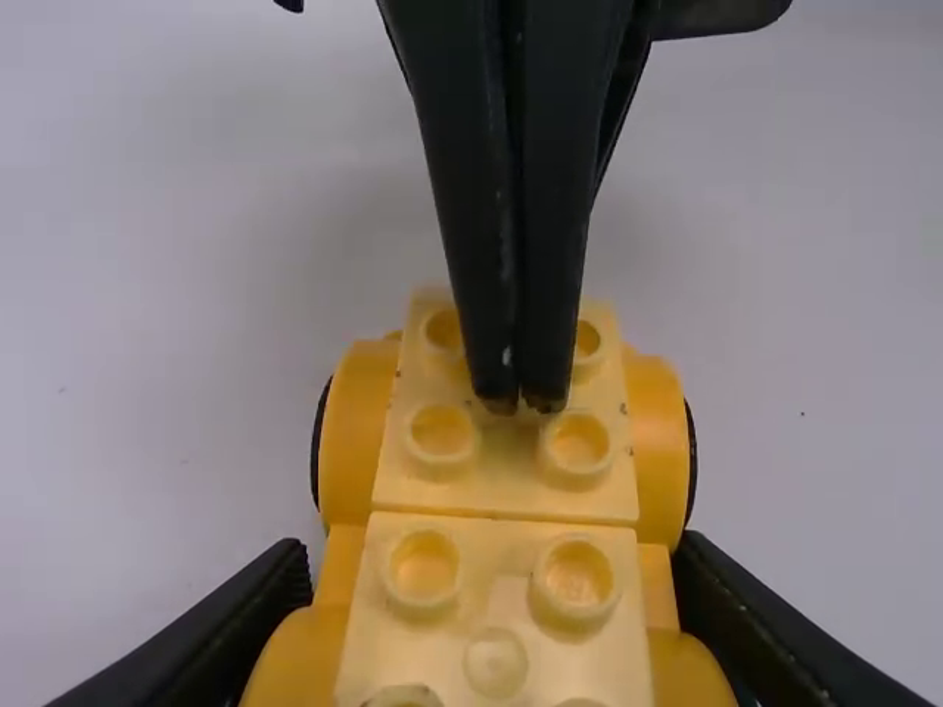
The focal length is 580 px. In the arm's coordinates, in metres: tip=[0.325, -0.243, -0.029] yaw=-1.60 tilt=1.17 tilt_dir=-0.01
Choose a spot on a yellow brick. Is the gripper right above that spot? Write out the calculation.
Yellow brick: pixel (476, 610)
Spot straight below the gripper: (487, 567)
Offset right in the picture ≈ 0.000 m
Offset up in the picture ≈ -0.017 m
Picture right, in the arm's axes = (cos(yaw), sin(yaw)) = (cos(-1.60), sin(-1.60)) = (-0.029, -1.000)
Picture up, in the arm's axes = (-sin(yaw), cos(yaw)) = (1.000, -0.029)
Move = offset right × picture right + offset up × picture up = 0.000 × (-0.029, -1.000) + (-0.017) × (1.000, -0.029) = (-0.017, 0.000) m
Goal = tip + move = (0.325, -0.243) + (-0.017, 0.000) = (0.308, -0.243) m
Distance to move = √((-0.017)² + 0.000²) = 0.017 m
Lined up (within 0.02 m)? 0.017 < 0.02, so yes
